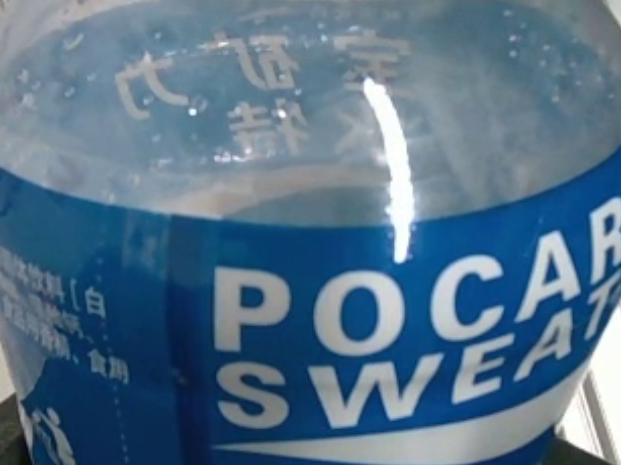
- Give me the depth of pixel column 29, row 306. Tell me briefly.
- From the viewpoint of this photo, pixel column 29, row 306 is 2.3 inches away.
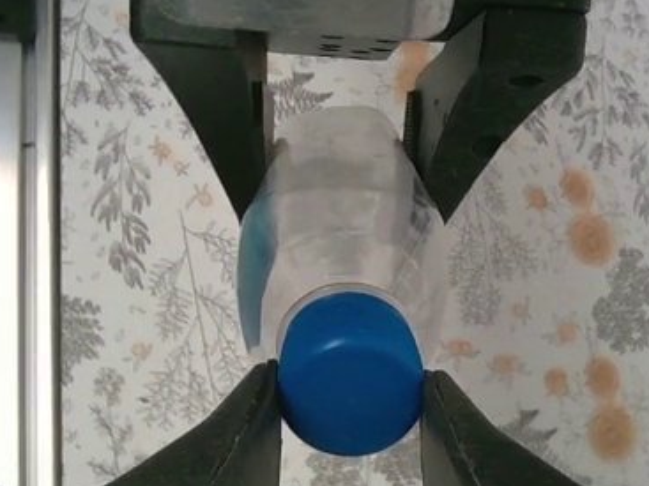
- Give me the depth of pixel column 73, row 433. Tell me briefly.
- From the viewpoint of this photo, pixel column 73, row 433 is 16.1 inches away.
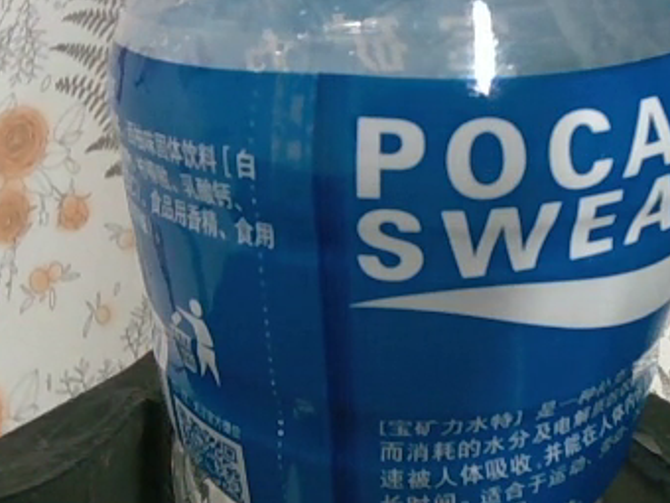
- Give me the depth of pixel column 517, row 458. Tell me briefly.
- From the viewpoint of this photo, pixel column 517, row 458 is 2.7 inches away.
